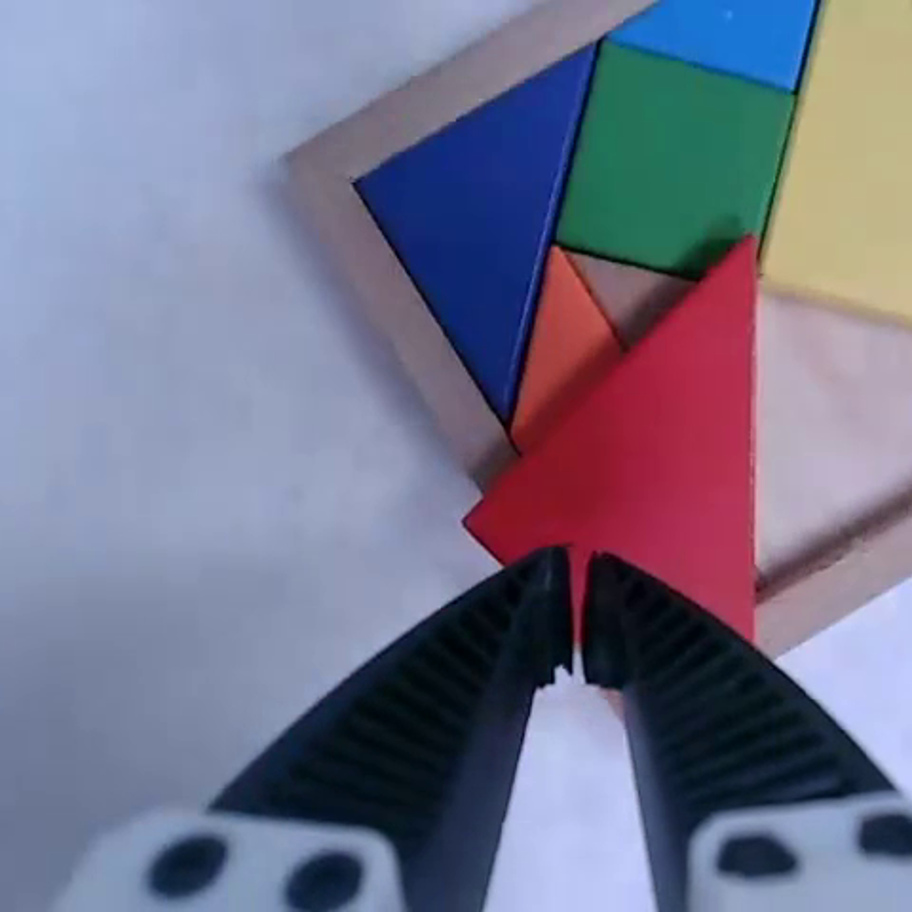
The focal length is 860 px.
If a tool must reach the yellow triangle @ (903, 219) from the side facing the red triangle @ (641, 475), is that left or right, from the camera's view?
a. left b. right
a.
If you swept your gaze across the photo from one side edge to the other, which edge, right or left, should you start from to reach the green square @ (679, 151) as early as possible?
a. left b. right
b.
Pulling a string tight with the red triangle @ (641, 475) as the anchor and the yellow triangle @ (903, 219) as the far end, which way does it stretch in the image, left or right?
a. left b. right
b.
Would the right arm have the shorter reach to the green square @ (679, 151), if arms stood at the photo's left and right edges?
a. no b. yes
b.
